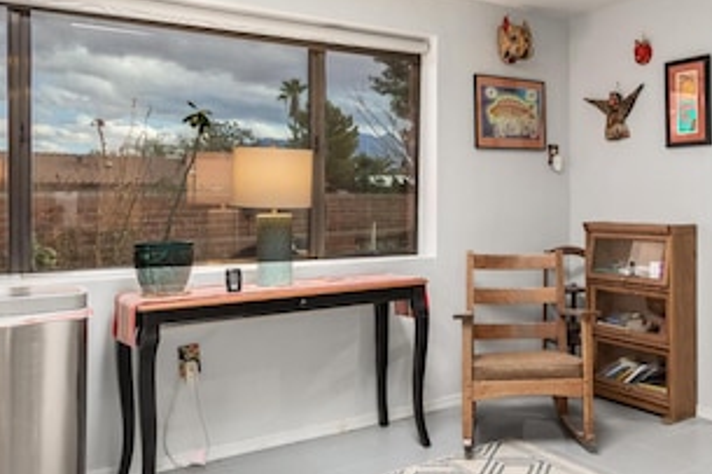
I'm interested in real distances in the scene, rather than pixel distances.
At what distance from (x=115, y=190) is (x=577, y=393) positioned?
7.25 ft

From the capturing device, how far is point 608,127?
153 inches

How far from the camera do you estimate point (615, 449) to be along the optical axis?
3.09m

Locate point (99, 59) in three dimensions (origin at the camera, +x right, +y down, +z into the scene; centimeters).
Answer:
(-106, -77, 325)

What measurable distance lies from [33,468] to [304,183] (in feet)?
4.56

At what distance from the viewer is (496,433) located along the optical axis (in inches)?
135

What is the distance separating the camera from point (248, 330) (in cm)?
344

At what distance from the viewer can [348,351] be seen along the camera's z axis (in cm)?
366

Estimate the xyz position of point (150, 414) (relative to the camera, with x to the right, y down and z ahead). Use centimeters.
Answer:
(-70, 63, 281)

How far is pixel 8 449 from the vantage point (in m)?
2.74

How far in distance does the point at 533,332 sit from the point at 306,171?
1.34 metres

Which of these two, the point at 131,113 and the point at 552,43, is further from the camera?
the point at 552,43

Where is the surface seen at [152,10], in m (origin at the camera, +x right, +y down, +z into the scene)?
(-0.84, -0.98, 3.20)

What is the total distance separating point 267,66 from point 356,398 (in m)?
1.71

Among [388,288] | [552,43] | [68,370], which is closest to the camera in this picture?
[68,370]

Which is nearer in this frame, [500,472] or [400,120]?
[500,472]

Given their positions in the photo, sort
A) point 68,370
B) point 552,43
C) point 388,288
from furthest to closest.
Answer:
point 552,43 → point 388,288 → point 68,370

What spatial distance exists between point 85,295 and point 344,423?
4.63 ft

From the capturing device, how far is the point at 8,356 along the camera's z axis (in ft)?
8.95

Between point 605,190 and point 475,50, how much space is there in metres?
1.13

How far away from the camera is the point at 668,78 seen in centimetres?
347

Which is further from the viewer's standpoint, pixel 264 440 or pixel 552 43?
pixel 552 43

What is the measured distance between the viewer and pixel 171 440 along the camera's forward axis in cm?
333
